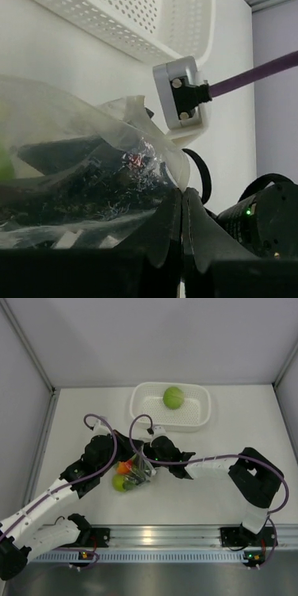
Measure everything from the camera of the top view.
Question: Which is the more distant of the spot at pixel <108, 8> and the spot at pixel <156, 171>?
Answer: the spot at pixel <108, 8>

Question: I need to know if the spot at pixel <68, 200> is closer than 3.3 inches to the camera.
Answer: no

Question: Which is farther out, the spot at pixel <151, 64> or the spot at pixel <11, 93>?
Answer: the spot at pixel <151, 64>

Question: What depth would a depth sensor at the camera report for the spot at pixel <106, 93>?
Answer: 16.5 inches

Question: What distance is there between the spot at pixel <11, 93> and the spot at pixel <108, 8>?
Answer: 5.0 inches

Question: Tell me how far into the scene the spot at pixel <195, 22> sits, measured from the camera.
Answer: 18.9 inches

